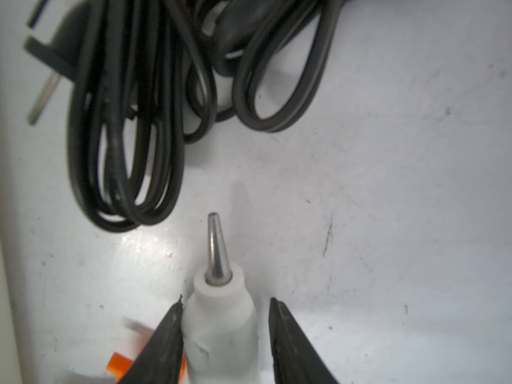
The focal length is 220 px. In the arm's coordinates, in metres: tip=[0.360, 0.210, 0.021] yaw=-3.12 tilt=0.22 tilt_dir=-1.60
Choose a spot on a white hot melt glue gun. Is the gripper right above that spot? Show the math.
White hot melt glue gun: at (222, 332)
Going straight down, the gripper lands at: (229, 314)
Offset right in the picture: about -0.003 m
Offset up in the picture: about 0.008 m, after correcting for the viewing angle (in raw pixels, the point is below the landing spot)
Picture right, in the arm's axes = (cos(yaw), sin(yaw)) = (cos(-3.12), sin(-3.12)) = (-1.000, -0.022)
Picture up, in the arm's axes = (-sin(yaw), cos(yaw)) = (0.022, -1.000)
Move = offset right * picture right + offset up * picture up = -0.003 * (-1.000, -0.022) + 0.008 * (0.022, -1.000) = (0.003, -0.008) m
New position = tip + move = (0.360, 0.210) + (0.003, -0.008) = (0.363, 0.202) m
Distance to move = sqrt(0.003^2 + (-0.008)^2) = 0.009 m
Lined up (within 0.02 m)? 0.009 < 0.02, so yes
